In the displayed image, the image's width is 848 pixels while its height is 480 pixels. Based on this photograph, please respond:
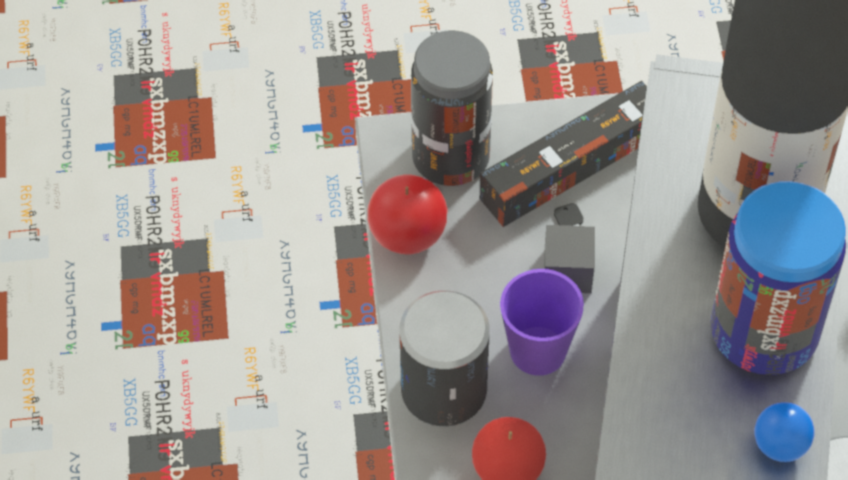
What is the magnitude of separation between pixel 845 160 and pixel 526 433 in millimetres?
363

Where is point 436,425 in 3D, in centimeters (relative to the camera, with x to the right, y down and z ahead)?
(1.1, 15.7, 184.7)

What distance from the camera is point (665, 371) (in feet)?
4.961

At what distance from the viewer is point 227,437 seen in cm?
280.3

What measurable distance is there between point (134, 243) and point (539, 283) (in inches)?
47.74

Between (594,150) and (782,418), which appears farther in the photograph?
(594,150)

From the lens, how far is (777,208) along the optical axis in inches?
55.93

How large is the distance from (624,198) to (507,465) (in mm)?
319

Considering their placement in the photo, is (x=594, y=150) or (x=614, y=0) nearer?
(x=594, y=150)

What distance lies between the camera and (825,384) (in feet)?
4.942

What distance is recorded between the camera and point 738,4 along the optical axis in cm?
138.5

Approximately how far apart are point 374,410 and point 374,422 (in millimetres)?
17

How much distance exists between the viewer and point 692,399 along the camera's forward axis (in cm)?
150.0

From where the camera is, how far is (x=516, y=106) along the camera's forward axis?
79.98 inches

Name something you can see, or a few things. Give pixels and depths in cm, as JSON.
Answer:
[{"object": "key", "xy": [568, 215], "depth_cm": 196.2}, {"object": "can", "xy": [444, 358], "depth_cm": 176.2}]

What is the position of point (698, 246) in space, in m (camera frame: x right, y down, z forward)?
(0.197, 0.005, 1.567)

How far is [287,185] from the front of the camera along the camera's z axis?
3012 mm

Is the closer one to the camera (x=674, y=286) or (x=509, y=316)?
(x=674, y=286)
